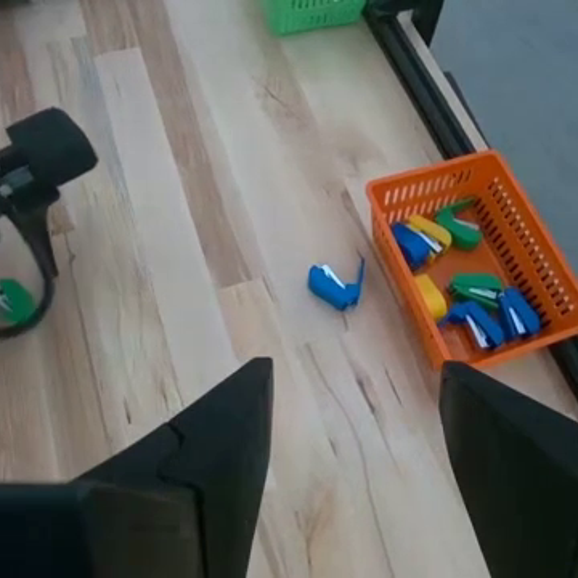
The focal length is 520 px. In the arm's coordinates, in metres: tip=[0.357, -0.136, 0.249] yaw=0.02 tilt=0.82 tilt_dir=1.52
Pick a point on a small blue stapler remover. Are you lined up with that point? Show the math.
Small blue stapler remover: at (337, 288)
Going straight down, the gripper lands at: (294, 493)
Offset right in the image ≈ 0.028 m
Offset up in the image ≈ 0.141 m
Image right, in the arm's axes = (cos(yaw), sin(yaw)) = (cos(0.02), sin(0.02)) = (1.000, 0.020)
Image up, in the arm's axes = (-sin(yaw), cos(yaw)) = (-0.020, 1.000)
Move = offset right × image right + offset up × image up = 0.028 × (1.000, 0.020) + 0.141 × (-0.020, 1.000) = (0.025, 0.142) m
Target = tip + move = (0.357, -0.136) + (0.025, 0.142) = (0.382, 0.006) m
Length of the move = √(0.025² + 0.142²) = 0.144 m
Lined up (within 0.02 m)? 0.144 ≥ 0.02, so no
